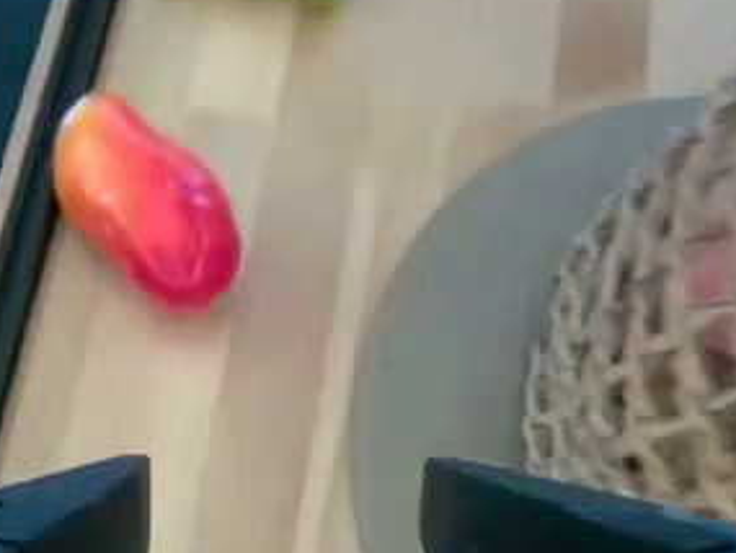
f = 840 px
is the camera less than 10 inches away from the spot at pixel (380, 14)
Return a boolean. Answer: False
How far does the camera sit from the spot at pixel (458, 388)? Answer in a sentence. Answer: The scene depth at the spot at pixel (458, 388) is 15.9 inches.
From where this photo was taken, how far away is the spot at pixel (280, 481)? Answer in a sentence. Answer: Seen from the camera, the spot at pixel (280, 481) lies at a depth of 14.9 inches.
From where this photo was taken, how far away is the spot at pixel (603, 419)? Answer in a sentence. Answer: The scene depth at the spot at pixel (603, 419) is 12.5 inches.
